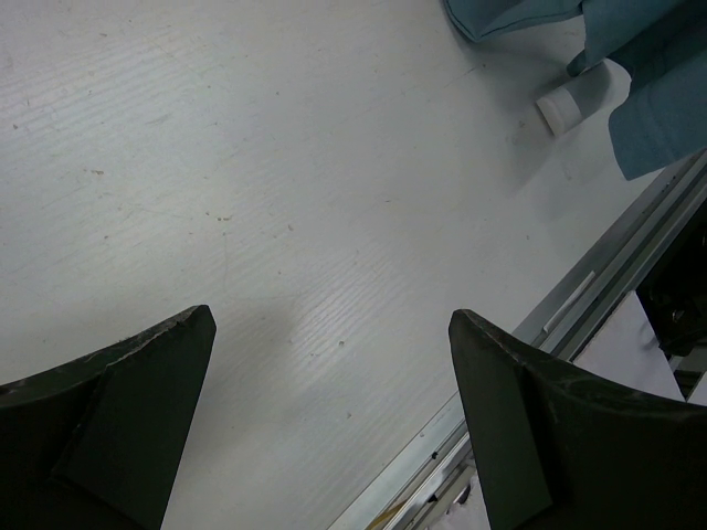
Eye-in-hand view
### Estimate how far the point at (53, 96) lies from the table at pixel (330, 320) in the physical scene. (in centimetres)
16.1 centimetres

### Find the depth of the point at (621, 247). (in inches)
13.3 inches

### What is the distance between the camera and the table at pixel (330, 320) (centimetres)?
22.7 centimetres

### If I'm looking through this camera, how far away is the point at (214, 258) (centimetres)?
20.5 centimetres

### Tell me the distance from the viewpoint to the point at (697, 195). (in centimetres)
38.7 centimetres

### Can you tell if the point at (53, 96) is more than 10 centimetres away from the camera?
yes

